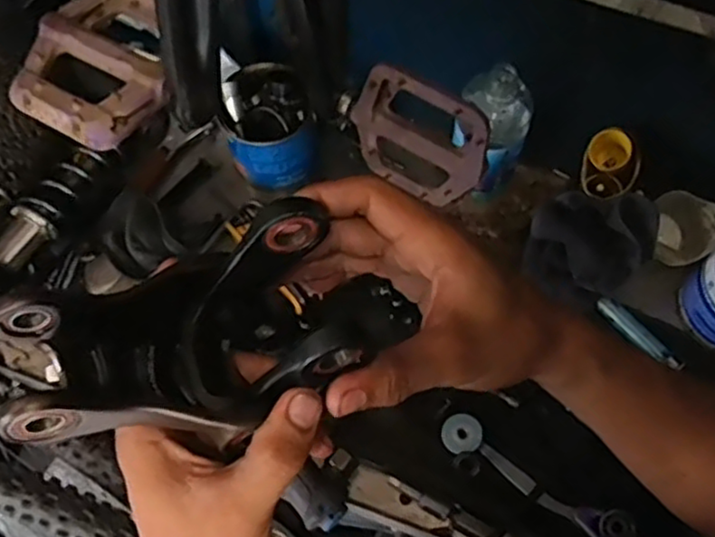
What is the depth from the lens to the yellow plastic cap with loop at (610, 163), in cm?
67.9
